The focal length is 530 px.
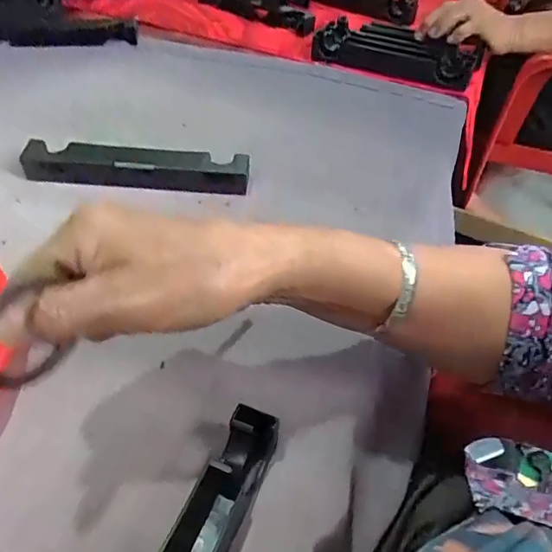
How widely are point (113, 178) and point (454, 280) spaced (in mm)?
314

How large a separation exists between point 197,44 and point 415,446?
56.7 centimetres

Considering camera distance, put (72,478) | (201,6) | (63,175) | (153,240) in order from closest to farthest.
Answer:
(153,240)
(72,478)
(63,175)
(201,6)

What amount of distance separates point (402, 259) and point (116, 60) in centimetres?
50.3

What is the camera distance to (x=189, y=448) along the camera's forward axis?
30.2 centimetres

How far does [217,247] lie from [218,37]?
574 mm

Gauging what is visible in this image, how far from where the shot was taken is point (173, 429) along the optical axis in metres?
0.309

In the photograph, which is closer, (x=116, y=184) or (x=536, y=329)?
(x=536, y=329)

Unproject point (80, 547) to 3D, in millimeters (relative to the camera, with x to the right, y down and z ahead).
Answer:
(-101, 140, 276)

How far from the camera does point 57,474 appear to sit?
0.958 ft

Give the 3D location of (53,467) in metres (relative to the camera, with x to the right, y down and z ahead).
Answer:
(-0.122, 0.105, 0.293)

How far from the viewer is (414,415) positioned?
36.9 cm

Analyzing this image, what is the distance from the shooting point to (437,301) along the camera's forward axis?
28.6cm

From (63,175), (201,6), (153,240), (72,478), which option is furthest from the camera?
(201,6)

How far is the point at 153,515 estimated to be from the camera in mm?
286

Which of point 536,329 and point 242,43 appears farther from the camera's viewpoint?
point 242,43

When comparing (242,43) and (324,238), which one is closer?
(324,238)

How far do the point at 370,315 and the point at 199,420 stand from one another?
0.119 metres

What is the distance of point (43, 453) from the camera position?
0.295 m

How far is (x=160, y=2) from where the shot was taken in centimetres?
78.0

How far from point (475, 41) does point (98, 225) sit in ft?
1.965

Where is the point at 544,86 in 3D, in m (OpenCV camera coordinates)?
(0.434, -0.307, 0.864)

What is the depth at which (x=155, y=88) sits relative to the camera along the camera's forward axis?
581 mm
